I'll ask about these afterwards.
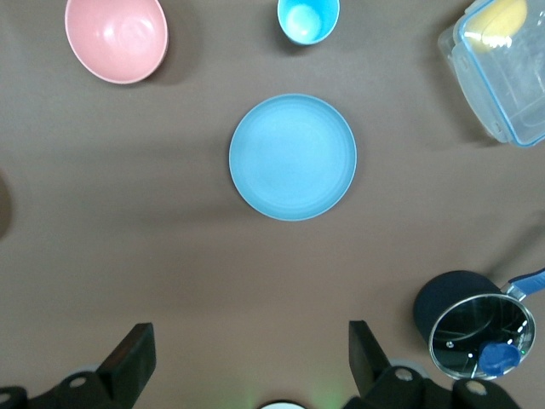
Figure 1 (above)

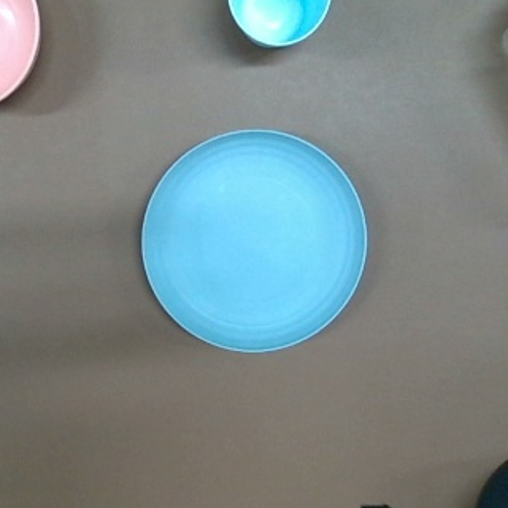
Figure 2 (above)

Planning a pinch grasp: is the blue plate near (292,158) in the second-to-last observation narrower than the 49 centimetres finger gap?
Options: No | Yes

Yes

